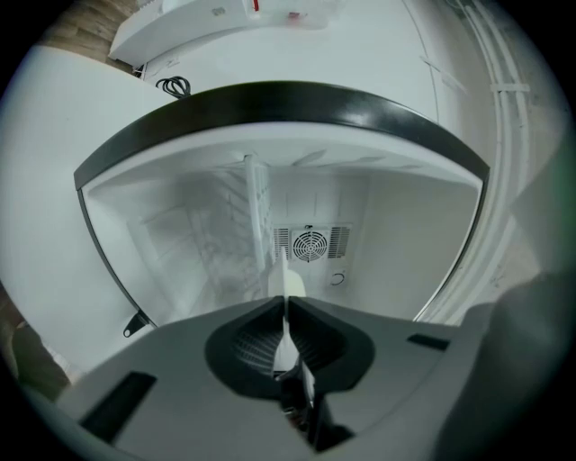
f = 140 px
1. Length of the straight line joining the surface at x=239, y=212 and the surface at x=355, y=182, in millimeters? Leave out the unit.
252
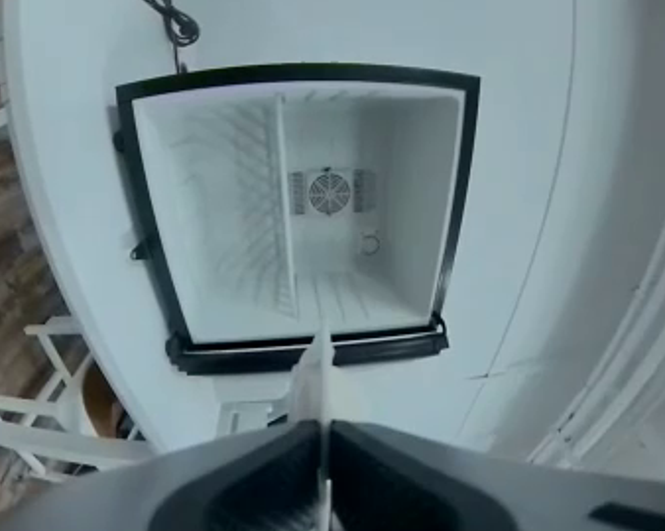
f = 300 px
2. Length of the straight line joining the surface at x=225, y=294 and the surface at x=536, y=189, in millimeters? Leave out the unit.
1311
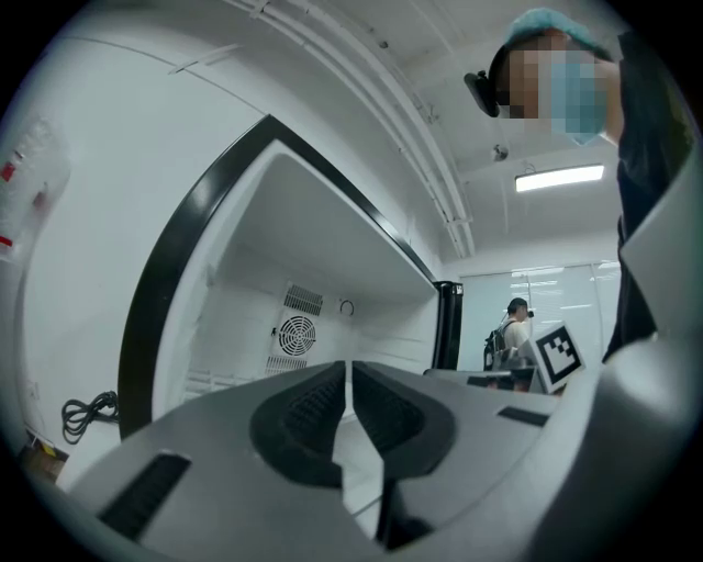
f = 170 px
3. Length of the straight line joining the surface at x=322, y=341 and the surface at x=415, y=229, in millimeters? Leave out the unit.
1963
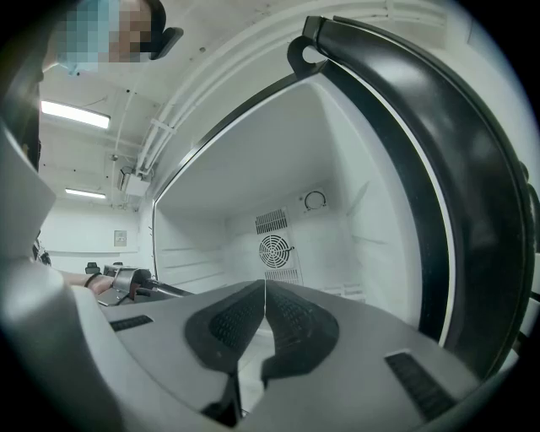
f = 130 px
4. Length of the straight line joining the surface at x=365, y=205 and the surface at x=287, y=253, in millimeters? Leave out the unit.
218
